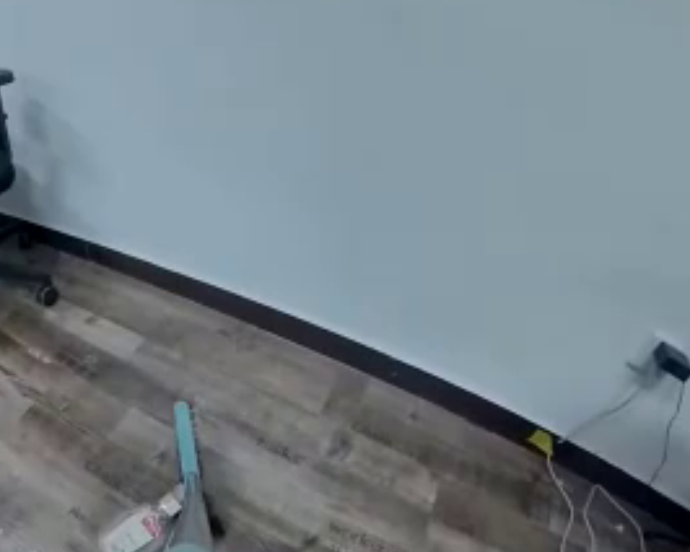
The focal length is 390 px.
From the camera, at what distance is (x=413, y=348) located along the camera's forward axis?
96.0 centimetres

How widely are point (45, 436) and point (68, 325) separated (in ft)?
1.195

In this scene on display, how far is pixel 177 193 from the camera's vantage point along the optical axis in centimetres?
91.0

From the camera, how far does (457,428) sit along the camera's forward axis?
0.973 meters

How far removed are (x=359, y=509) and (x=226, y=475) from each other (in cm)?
28.3

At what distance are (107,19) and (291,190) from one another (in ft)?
1.796

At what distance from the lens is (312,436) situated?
832 millimetres

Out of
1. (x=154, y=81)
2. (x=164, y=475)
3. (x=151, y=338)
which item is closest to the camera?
(x=164, y=475)

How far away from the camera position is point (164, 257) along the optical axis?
3.410ft

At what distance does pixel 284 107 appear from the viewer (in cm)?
75.1

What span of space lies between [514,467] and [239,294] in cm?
82.5

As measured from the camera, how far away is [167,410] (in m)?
0.772

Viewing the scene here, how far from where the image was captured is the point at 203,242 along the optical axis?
0.974 meters

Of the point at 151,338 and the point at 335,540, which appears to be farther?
the point at 151,338

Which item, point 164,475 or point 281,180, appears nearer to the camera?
point 164,475

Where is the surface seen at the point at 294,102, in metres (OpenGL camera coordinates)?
(-0.078, 0.324, -0.741)

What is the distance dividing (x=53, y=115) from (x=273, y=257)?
2.350 ft

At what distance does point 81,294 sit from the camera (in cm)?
98.9

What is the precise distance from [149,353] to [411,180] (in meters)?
0.711

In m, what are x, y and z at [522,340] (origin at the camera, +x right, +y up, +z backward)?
(0.381, -0.122, -0.864)

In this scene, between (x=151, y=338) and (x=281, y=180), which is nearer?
(x=281, y=180)

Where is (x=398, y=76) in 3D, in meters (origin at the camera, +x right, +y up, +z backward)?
(0.101, 0.329, -0.680)

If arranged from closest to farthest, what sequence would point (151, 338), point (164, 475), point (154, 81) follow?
1. point (164, 475)
2. point (154, 81)
3. point (151, 338)
